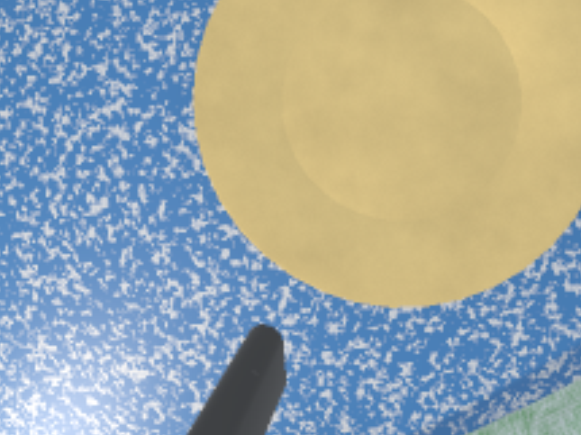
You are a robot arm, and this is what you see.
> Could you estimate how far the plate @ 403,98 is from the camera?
39.0 centimeters
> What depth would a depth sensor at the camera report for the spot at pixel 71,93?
44.2 centimeters
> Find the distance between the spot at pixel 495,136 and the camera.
38.4 centimeters
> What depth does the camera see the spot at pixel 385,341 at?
44.2 centimeters
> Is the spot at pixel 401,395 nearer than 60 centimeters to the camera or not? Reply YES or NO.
YES
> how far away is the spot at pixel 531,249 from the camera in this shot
38.7 centimeters
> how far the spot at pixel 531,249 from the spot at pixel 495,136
7.7 centimeters
